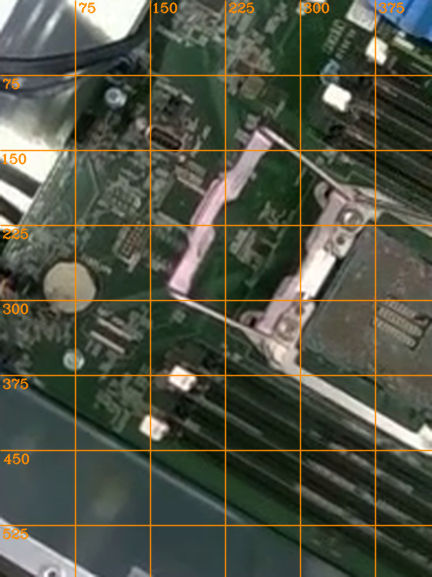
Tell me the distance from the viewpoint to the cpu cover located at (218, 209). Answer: 0.328 meters
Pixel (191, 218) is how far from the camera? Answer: 0.329 meters
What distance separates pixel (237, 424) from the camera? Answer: 0.326 meters
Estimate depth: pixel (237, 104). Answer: 0.328 meters
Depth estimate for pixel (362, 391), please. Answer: 0.323 meters
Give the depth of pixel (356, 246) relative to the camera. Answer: 0.320 meters
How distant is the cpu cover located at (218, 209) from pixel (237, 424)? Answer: 0.081 meters
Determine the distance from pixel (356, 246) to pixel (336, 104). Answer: 0.052 meters
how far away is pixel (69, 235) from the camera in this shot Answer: 0.332 meters
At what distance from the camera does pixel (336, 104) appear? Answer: 0.308 meters
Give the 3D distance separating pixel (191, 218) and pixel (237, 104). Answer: 0.046 meters
